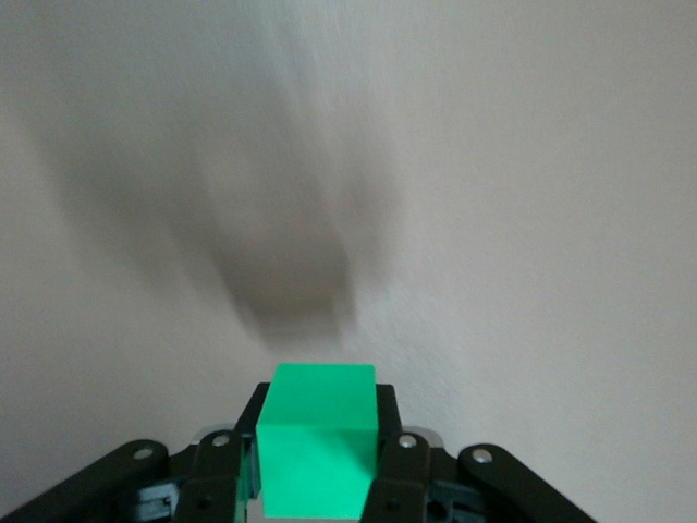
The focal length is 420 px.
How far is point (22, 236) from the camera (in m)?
0.172
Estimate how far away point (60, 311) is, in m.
0.181
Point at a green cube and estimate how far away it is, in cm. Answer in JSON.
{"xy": [318, 418], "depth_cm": 11.7}
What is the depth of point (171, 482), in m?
0.106
